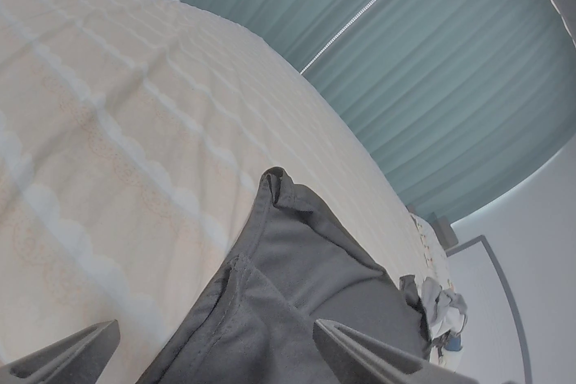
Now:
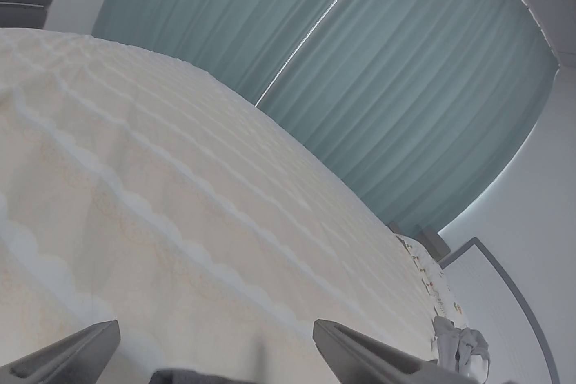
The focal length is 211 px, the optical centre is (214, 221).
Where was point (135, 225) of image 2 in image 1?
[254, 115]
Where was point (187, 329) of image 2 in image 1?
[277, 153]
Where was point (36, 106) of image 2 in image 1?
[191, 50]
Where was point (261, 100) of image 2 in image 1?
[307, 69]
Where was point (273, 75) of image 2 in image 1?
[320, 48]
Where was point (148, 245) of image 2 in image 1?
[261, 123]
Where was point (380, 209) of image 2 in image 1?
[401, 189]
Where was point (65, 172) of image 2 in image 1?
[223, 86]
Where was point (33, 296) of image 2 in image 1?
[230, 121]
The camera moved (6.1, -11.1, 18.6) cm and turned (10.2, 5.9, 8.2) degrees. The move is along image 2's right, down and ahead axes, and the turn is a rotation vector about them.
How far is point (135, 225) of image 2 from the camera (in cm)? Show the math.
In image 1: (254, 115)
Lens distortion: too large to triangulate
Estimated depth: about 13.4 cm
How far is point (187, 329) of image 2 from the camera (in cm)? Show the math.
In image 1: (277, 153)
Lens distortion: too large to triangulate
Estimated depth: about 10.8 cm
